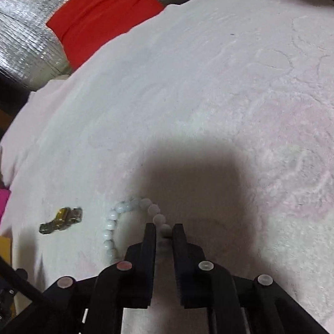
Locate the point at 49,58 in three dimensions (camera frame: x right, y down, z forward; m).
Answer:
(-0.579, -0.554, 0.715)

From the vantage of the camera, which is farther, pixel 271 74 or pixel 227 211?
pixel 271 74

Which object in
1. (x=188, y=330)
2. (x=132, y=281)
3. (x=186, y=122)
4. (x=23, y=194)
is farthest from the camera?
(x=23, y=194)

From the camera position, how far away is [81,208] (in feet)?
0.653

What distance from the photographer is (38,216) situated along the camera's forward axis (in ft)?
0.865

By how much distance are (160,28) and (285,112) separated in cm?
33.9

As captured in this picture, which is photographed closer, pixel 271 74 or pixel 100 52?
pixel 271 74

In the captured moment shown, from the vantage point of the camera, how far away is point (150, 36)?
0.330 meters

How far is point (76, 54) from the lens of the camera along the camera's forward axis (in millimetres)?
562

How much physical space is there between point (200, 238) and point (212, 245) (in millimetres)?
10

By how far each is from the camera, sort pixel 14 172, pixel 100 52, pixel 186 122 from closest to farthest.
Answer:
pixel 186 122
pixel 100 52
pixel 14 172

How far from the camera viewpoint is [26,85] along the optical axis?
30.82 inches

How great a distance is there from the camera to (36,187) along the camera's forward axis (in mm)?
310

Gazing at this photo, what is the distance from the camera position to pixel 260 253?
98 mm

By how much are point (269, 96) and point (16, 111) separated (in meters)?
1.113

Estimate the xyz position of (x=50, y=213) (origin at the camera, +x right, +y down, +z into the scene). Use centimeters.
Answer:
(-17.2, 6.7, 24.1)

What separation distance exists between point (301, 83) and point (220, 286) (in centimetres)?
16.9

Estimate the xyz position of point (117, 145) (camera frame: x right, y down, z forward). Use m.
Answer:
(-0.054, -0.025, 0.208)

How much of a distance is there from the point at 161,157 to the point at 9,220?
491 millimetres

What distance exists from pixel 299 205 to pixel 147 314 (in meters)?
0.130

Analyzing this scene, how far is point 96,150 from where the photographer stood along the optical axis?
0.746 feet

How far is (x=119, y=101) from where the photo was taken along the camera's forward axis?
252 millimetres

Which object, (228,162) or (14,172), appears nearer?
(228,162)
